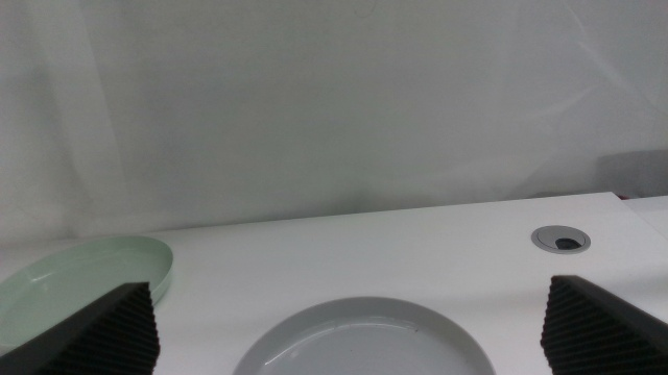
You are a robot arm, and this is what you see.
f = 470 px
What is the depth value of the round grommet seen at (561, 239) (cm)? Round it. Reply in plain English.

The z-distance from the camera to the round grommet seen at (561, 239) is 50cm.

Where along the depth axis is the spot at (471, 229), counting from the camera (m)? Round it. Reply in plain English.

Measured from the camera, the spot at (471, 229) is 0.54m away.

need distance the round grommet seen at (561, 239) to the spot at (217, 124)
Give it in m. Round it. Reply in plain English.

Measured in 3D, the distance from the round grommet seen at (561, 239) to the spot at (217, 124) is 0.41m.

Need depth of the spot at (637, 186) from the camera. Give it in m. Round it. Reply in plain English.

Relative to the camera, the spot at (637, 186) sits at a depth of 0.64m.

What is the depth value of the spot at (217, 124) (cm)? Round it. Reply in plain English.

The spot at (217, 124) has a depth from the camera of 57cm.

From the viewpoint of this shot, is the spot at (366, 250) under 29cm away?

Nope.

